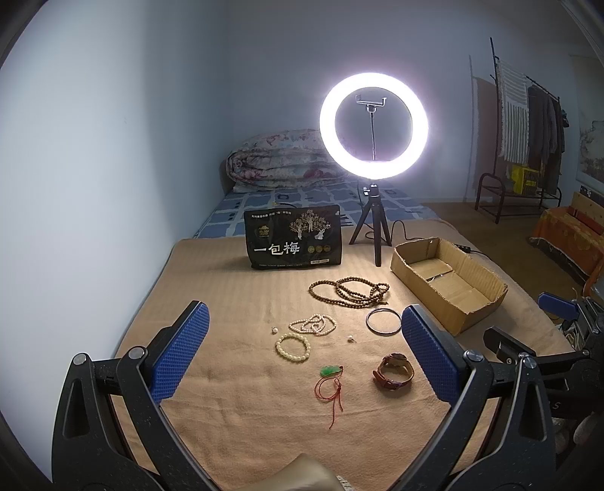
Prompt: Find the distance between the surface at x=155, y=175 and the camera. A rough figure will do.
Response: Roughly 58 cm.

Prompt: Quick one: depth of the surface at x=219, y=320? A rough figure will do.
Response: Approximately 43 cm.

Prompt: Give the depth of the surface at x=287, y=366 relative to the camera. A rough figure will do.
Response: 34 cm from the camera.

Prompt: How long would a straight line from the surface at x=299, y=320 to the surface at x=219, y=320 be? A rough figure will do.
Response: About 16 cm, straight-line.

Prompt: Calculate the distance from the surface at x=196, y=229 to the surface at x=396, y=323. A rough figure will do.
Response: About 82 cm, straight-line.

